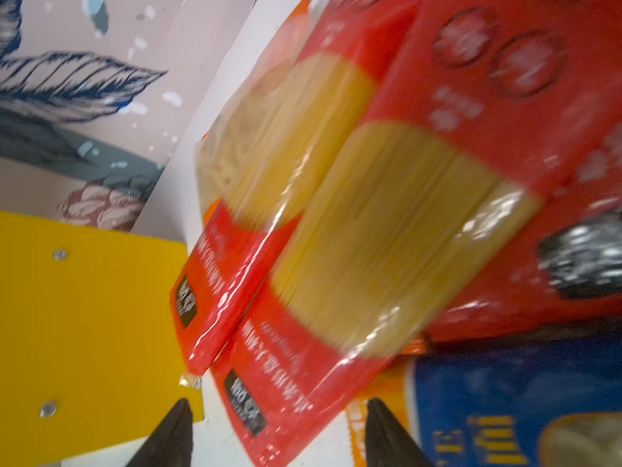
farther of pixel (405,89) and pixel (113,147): pixel (113,147)
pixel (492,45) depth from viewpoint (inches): 4.8
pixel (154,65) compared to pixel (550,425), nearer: pixel (550,425)
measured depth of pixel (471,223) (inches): 5.1
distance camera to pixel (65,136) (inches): 16.5
